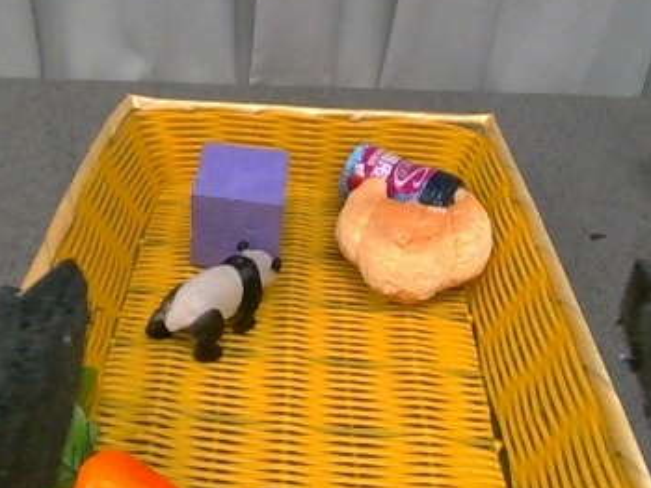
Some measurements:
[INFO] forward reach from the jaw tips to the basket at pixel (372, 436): 18.4 cm
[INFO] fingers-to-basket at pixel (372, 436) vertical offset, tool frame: 26.0 cm down
